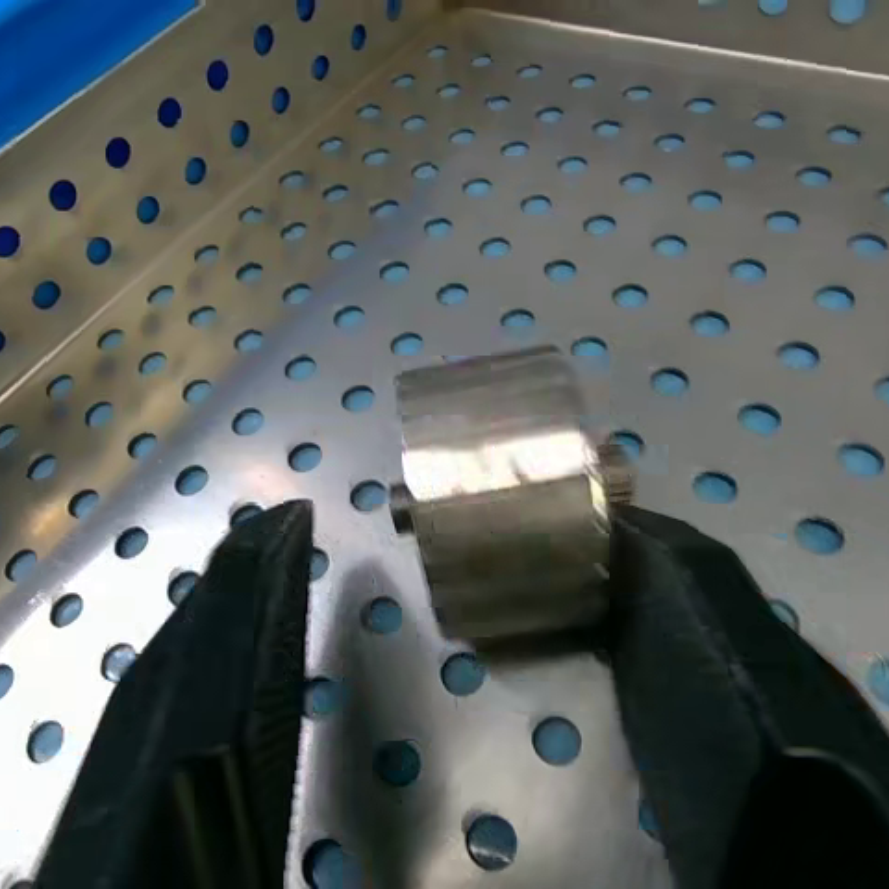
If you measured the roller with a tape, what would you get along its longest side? around 1.6 inches
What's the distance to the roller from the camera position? Maybe 3.5 inches.
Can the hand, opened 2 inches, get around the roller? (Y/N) Y.
